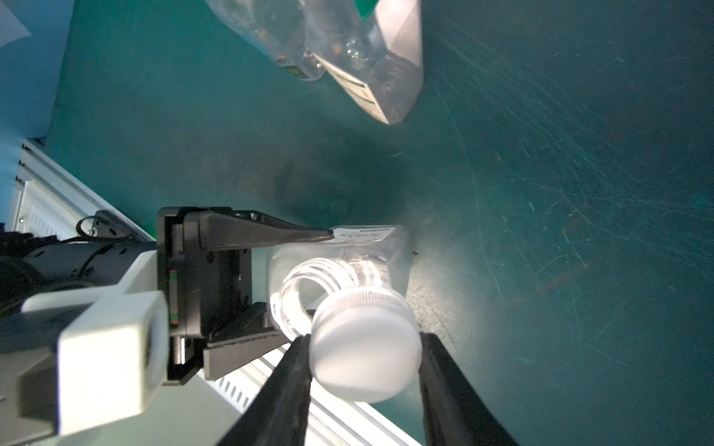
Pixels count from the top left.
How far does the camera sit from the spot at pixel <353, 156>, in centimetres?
28.2

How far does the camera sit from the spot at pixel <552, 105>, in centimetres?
23.0

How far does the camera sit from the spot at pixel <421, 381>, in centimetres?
9.1

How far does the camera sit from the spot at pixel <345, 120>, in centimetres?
28.2

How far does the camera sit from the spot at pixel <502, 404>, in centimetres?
25.6

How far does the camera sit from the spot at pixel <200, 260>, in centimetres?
14.8

